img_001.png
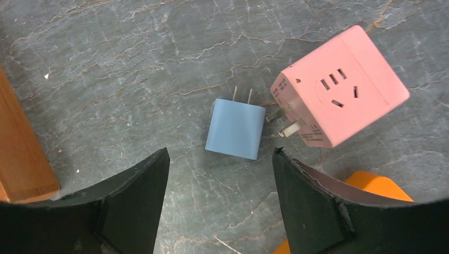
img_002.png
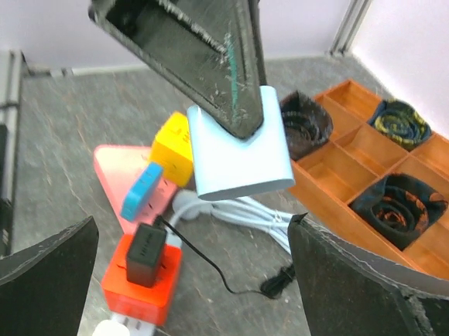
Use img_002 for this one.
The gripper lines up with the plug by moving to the left.
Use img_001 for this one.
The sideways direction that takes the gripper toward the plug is right.
